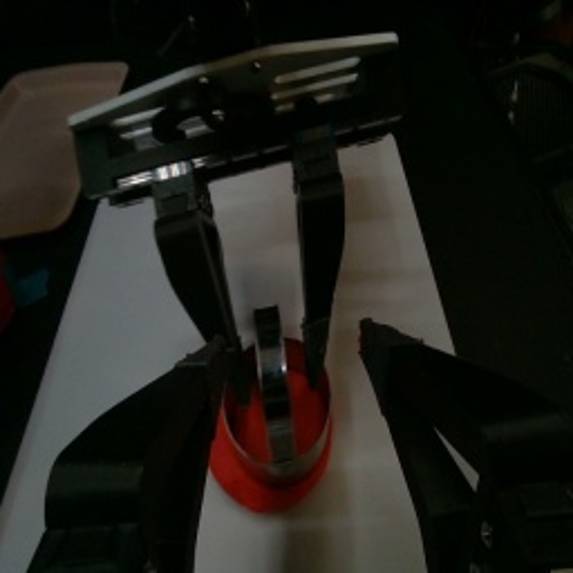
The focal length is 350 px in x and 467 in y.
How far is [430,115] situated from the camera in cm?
32.2

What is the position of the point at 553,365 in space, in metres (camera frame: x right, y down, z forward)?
(0.157, 0.035, 0.204)

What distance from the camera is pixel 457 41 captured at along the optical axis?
14.77 inches

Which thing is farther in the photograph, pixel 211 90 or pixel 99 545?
pixel 211 90

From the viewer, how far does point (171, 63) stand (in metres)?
0.407

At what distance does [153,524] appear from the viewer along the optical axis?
3.02 inches

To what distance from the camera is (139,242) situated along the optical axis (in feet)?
0.917

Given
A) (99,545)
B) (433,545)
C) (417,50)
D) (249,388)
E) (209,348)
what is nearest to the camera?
(99,545)

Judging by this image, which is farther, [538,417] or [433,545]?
[433,545]

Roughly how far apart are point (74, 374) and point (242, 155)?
169 mm

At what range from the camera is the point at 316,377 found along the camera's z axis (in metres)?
0.183

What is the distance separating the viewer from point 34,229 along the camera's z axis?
293 millimetres

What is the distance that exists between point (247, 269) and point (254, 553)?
0.454 feet

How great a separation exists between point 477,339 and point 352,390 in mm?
83

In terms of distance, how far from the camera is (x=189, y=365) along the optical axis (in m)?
0.114

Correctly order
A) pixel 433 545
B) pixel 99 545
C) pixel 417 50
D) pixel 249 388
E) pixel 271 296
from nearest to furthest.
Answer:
pixel 99 545
pixel 433 545
pixel 249 388
pixel 271 296
pixel 417 50

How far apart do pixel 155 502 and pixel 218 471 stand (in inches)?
4.25

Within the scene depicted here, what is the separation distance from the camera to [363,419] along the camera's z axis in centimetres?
19.9

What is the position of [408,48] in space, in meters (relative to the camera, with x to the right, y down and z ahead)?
(0.133, -0.196, 0.378)

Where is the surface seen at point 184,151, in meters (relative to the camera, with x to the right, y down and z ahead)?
(-0.043, -0.043, 0.146)

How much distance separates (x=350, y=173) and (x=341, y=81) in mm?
157

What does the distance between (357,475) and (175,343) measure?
0.428 feet

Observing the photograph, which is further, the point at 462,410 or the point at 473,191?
the point at 473,191
